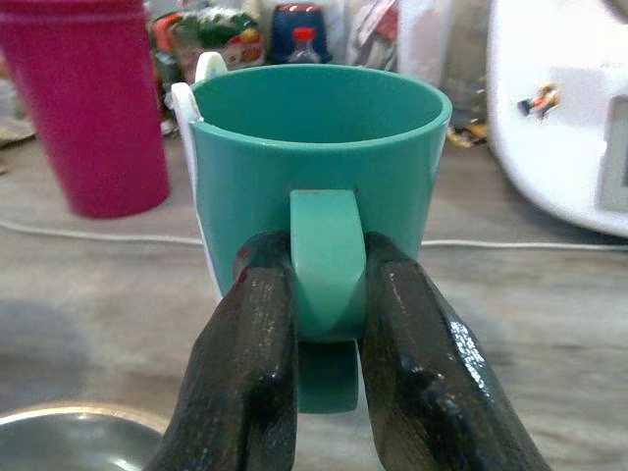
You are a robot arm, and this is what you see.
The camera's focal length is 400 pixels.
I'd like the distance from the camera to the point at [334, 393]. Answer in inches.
3.5 inches.
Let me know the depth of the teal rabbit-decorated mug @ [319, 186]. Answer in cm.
9.4 centimetres.
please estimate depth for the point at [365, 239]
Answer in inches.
3.6 inches.
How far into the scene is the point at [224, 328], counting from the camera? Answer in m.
0.063 metres.
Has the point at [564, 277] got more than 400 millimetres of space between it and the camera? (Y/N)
N.
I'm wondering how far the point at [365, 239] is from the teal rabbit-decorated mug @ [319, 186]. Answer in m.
0.017 metres.
